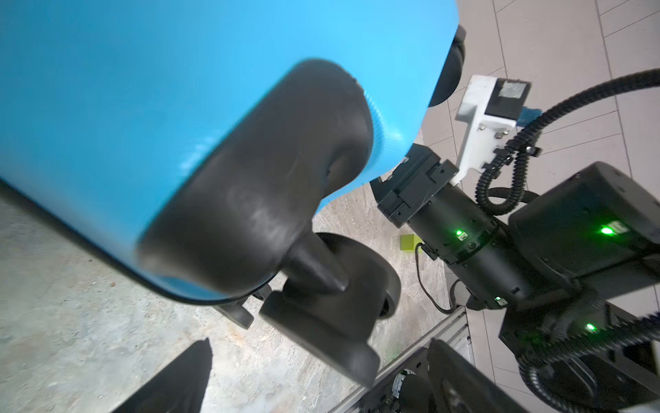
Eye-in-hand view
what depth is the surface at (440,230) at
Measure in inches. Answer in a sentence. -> From the lens, the surface at (440,230) is about 8.6 inches away.
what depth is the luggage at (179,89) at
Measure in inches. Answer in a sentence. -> From the lens, the luggage at (179,89) is about 2.1 inches away.
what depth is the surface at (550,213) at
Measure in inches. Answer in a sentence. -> From the lens, the surface at (550,213) is about 6.6 inches away.
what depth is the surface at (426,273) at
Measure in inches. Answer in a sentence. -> From the lens, the surface at (426,273) is about 20.4 inches away.
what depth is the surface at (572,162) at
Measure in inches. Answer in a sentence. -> From the lens, the surface at (572,162) is about 18.2 inches away.
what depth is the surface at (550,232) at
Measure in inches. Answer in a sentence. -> From the lens, the surface at (550,232) is about 6.6 inches away.
